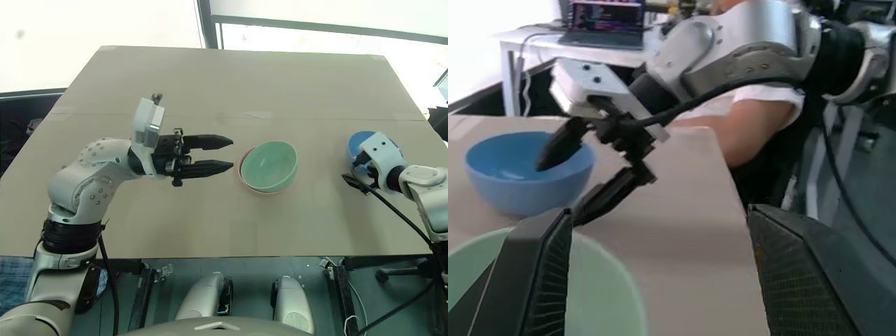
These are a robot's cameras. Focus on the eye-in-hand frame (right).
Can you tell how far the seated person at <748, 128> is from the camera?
Close to 841 millimetres.
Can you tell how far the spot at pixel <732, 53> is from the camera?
Close to 353 millimetres.
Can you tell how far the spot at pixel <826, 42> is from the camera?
Close to 379 millimetres.
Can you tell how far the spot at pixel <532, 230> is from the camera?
Close to 79 millimetres.
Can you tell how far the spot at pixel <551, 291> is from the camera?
Close to 73 millimetres.
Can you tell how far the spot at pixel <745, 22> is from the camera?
Close to 354 millimetres.
